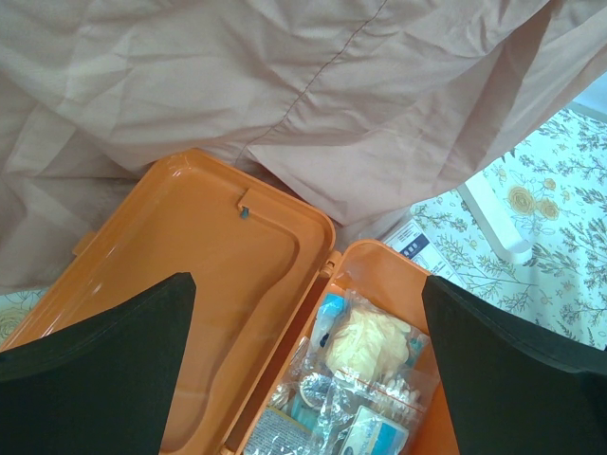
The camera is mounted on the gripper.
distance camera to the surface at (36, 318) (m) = 0.272
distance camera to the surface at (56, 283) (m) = 0.282
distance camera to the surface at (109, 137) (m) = 0.245
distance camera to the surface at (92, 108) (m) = 0.220
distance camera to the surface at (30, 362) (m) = 0.072
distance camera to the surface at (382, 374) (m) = 0.375
